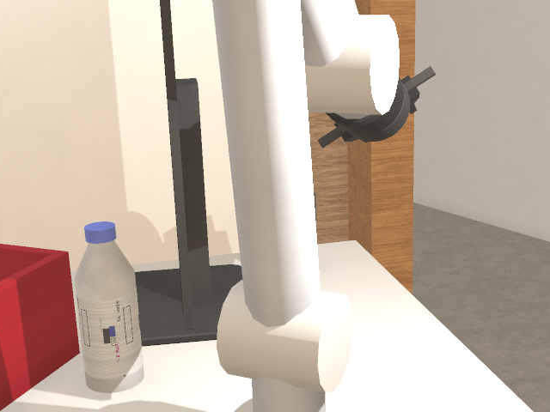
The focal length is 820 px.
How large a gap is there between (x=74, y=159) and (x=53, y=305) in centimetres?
60.9

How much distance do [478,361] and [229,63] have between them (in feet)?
1.511

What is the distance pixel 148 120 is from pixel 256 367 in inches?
33.92

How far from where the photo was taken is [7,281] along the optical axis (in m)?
0.800

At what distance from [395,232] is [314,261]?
59.26 inches

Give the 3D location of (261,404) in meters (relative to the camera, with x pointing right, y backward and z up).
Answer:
(-0.011, -0.674, -0.163)

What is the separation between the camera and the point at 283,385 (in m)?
0.659

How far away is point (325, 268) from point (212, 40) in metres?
0.505

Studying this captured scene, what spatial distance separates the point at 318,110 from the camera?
693 mm

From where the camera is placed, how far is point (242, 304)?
66.1cm

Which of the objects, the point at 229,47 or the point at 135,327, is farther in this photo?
the point at 135,327

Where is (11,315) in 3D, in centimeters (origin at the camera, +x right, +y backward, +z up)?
(-25.8, -80.3, -10.7)

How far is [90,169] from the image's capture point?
4.736ft

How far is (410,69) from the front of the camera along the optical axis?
2010 mm

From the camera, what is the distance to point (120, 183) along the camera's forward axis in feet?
4.797

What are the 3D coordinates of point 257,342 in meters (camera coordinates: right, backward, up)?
(-0.014, -0.647, -0.108)

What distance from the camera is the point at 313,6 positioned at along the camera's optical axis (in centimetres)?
61.3

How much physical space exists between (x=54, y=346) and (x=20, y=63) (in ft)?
2.167

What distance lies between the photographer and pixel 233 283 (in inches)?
42.19
